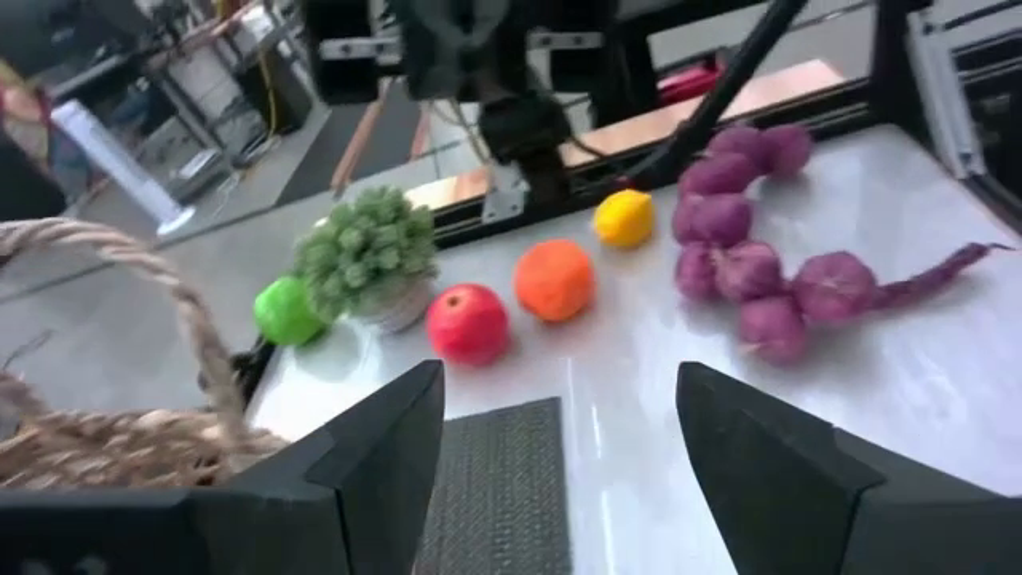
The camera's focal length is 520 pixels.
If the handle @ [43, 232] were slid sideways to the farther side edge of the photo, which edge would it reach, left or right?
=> right
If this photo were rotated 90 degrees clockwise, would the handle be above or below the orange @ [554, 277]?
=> above
